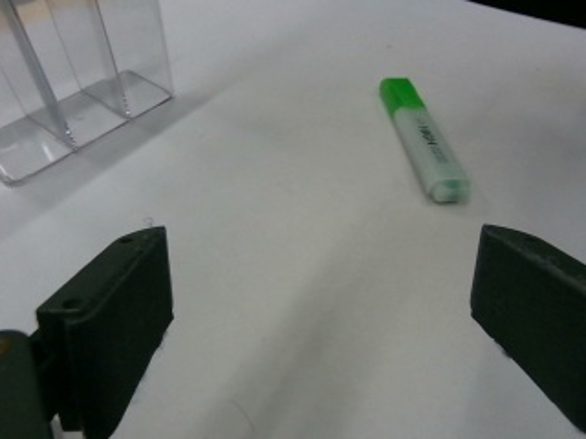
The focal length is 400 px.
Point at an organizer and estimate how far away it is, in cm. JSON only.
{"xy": [39, 72], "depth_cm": 20.5}
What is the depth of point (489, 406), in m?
0.162
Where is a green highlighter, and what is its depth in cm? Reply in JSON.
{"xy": [440, 172], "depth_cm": 23.1}
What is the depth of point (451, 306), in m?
0.191
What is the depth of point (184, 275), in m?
0.196
